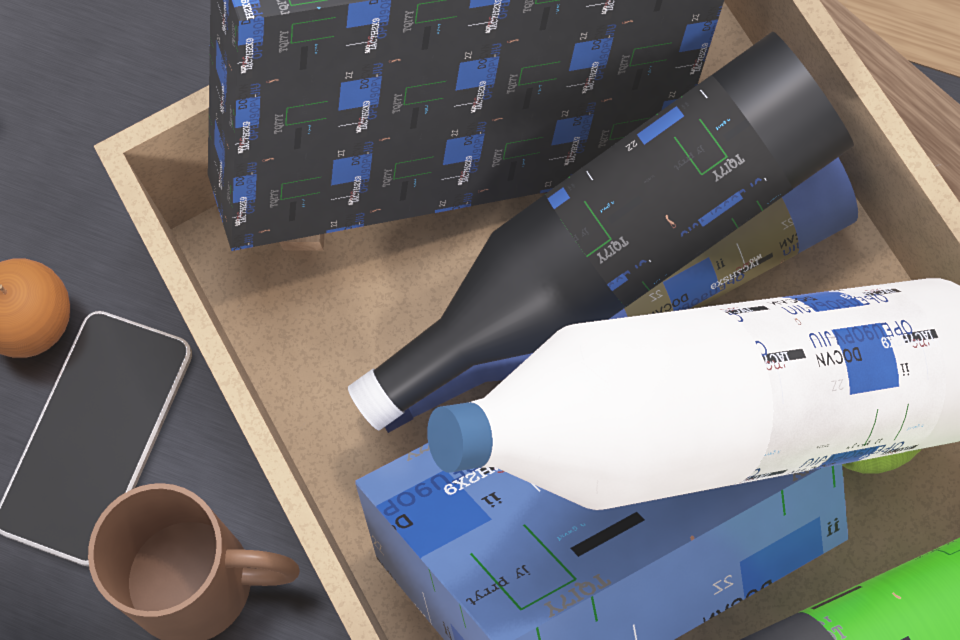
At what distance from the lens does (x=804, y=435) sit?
0.995 m

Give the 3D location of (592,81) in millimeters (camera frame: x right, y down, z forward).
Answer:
(63, -134, 1162)

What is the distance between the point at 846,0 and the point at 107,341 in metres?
1.252

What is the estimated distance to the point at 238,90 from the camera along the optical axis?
107.2 centimetres

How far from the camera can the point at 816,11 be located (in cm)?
117.0

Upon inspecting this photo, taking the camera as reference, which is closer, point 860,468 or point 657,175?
point 657,175

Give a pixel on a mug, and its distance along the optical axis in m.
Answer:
(174, 560), 1.221 m

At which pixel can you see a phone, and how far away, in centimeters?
(93, 433), 124.7 centimeters

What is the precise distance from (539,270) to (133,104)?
0.361 m

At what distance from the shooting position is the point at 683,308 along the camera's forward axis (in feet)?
3.922

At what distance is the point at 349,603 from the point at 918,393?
0.312 m

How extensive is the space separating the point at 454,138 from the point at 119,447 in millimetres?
281

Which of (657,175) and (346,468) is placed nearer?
(657,175)

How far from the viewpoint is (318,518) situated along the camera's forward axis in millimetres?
1138

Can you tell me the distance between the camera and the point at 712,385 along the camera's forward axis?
0.960 metres

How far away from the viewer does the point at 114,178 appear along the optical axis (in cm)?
117.7

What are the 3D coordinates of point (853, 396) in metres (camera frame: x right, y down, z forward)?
(0.182, 0.037, 1.007)

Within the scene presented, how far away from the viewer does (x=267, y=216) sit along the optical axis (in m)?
1.173
